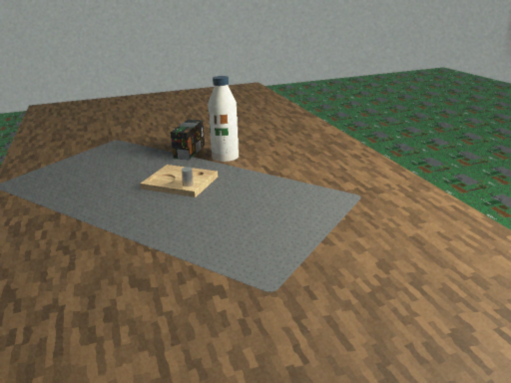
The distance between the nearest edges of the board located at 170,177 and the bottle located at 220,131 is 2.8 inches.
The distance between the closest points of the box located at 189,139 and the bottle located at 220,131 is 1.5 inches.
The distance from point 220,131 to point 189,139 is 2.7 inches.
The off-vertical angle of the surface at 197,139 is 0 deg.
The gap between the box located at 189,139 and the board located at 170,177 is 2.2 inches.
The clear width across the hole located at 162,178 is 1.7 inches.
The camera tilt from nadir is 64 deg.
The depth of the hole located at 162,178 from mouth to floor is 0.2 inches.
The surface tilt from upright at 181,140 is 0 deg.
